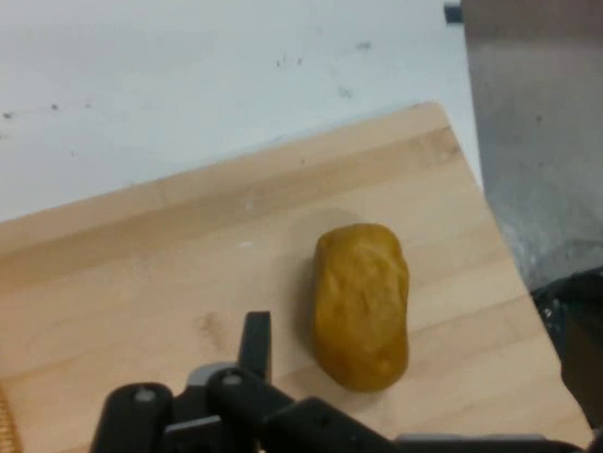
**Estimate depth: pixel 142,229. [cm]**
39.4 cm

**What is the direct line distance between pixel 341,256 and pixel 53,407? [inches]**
6.9 in

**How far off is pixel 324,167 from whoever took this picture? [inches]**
16.4 in

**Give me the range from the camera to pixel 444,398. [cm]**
37.8 cm

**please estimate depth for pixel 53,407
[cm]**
36.1 cm

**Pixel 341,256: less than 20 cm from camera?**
no

